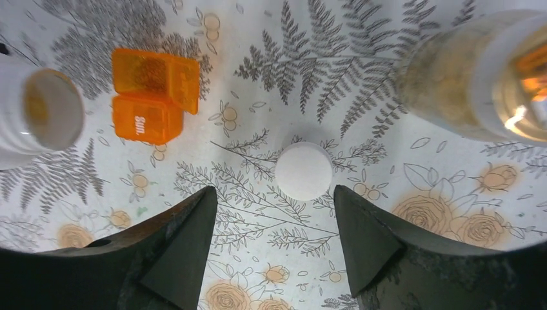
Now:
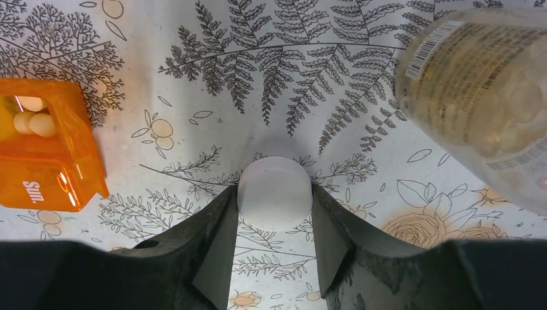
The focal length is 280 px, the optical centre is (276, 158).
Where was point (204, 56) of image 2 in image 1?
[264, 64]
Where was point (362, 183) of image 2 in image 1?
[375, 165]
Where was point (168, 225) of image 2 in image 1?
[222, 194]
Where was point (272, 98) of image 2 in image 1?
[307, 94]
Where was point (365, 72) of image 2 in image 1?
[373, 76]
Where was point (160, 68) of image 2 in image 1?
[235, 72]
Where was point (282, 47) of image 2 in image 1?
[315, 59]
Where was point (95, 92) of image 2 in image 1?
hidden
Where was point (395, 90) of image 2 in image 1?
[396, 90]
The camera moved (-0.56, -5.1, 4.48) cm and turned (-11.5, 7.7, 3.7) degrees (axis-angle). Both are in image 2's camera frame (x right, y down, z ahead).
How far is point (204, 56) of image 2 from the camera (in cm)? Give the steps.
Match in image 1: (264, 64)
Lens distortion: small
Corrected for the turn = (264, 64) rotated by (11.5, -7.7, -3.7) degrees = (214, -4)
Disparity in y = -4 - 56 = -60 px
Pixels from centre = -4 - 158 = -162 px
Depth = (focal length * move down - pixels from centre * move ahead) / disparity = (280 * (-5.1) - (-162) * 4.48) / (-60) = (-1428 - (-725.76)) / (-60) = -702.24 / (-60) = 11.7 cm
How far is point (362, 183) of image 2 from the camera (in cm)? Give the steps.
Match in image 1: (375, 165)
Lens distortion: small
Corrected for the turn = (375, 165) rotated by (11.5, -7.7, -3.7) degrees = (334, 104)
Disparity in y = 104 - 183 = -79 px
Pixels from centre = 104 - 158 = -54 px
Depth = (focal length * move down - pixels from centre * move ahead) / disparity = (280 * (-5.1) - (-54) * 4.48) / (-79) = (-1428 - (-241.92)) / (-79) = -1186.08 / (-79) = 15.0 cm
